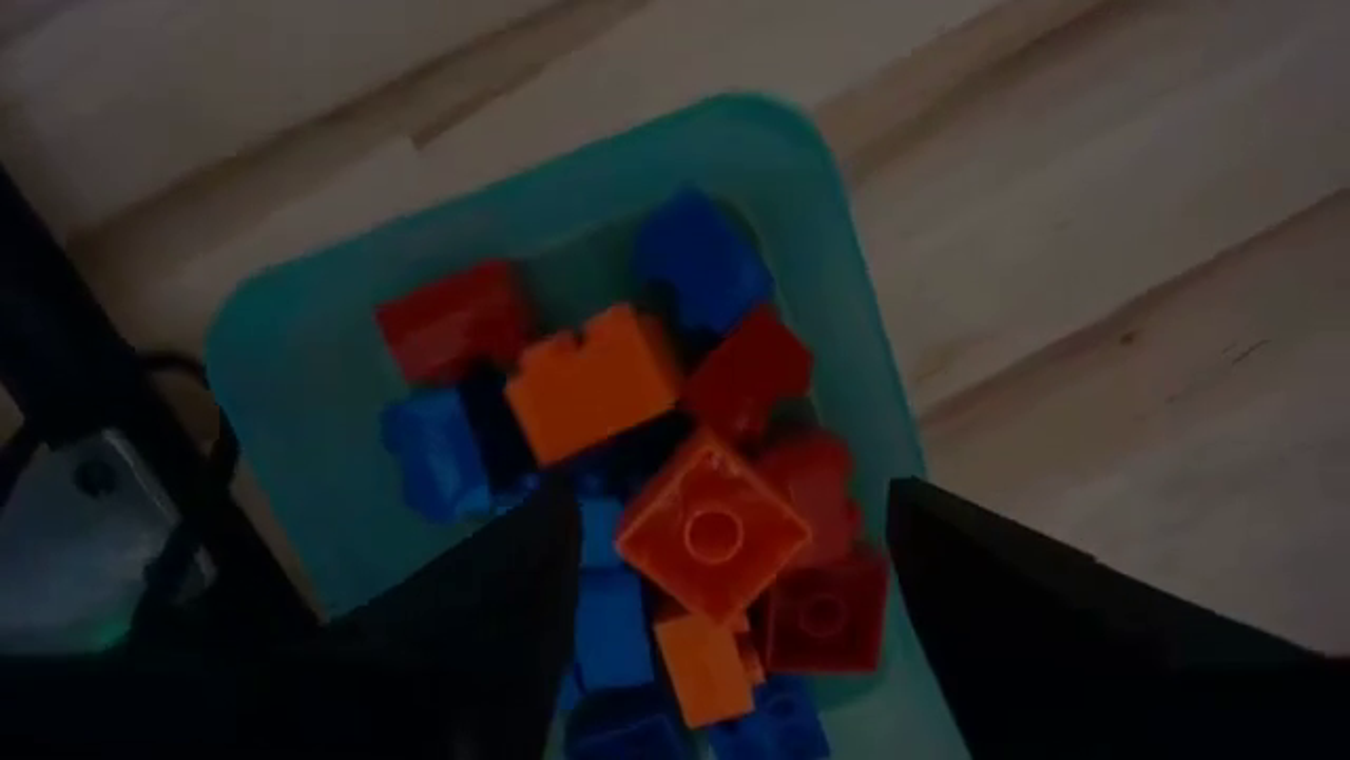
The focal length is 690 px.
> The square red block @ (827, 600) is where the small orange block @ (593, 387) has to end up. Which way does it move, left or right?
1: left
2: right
2: right
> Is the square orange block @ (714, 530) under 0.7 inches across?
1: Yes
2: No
2: No
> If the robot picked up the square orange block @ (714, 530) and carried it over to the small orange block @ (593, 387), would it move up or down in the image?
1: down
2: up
2: up
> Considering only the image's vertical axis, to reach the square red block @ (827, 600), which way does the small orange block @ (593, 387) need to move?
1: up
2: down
2: down
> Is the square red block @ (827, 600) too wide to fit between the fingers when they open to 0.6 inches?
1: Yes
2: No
1: Yes
